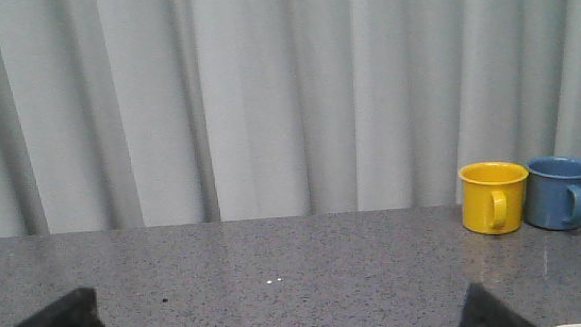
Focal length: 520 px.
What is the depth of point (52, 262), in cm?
69.7
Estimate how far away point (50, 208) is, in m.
0.767
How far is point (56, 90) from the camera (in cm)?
70.4
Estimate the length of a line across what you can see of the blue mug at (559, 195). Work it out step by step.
Real size ≈ 9.3 cm
Opposite edges: (558, 230), (562, 156)
Apparent size = √((562 - 558)² + (230 - 156)²) = 74 px
